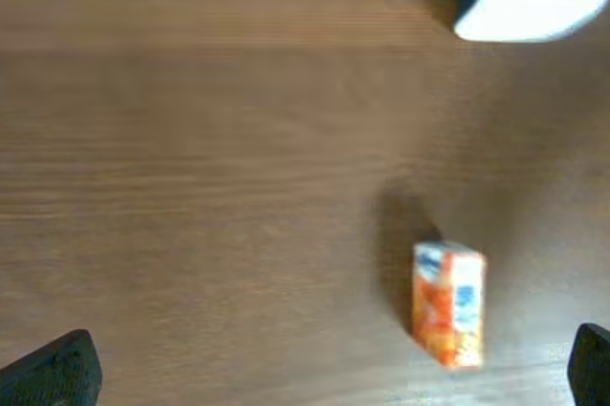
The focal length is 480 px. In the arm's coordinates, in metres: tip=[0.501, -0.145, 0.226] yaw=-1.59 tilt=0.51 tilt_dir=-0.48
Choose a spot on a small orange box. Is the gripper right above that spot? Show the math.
Small orange box: pixel (449, 265)
Going straight down, the gripper lands at: (251, 231)
Gap right in the picture ≈ 0.122 m
Gap up in the picture ≈ -0.020 m
Picture right, in the arm's axes = (cos(yaw), sin(yaw)) = (cos(-1.59), sin(-1.59)) = (-0.019, -1.000)
Picture up, in the arm's axes = (-sin(yaw), cos(yaw)) = (1.000, -0.019)
Move = gap right * picture right + gap up * picture up = 0.122 * (-0.019, -1.000) + (-0.020) * (1.000, -0.019) = (-0.022, -0.122) m
Goal = tip + move = (0.501, -0.145) + (-0.022, -0.122) = (0.479, -0.267) m
Length of the move = sqrt((-0.022)^2 + (-0.122)^2) = 0.124 m
Lined up (within 0.02 m)? 0.124 >= 0.02, so no
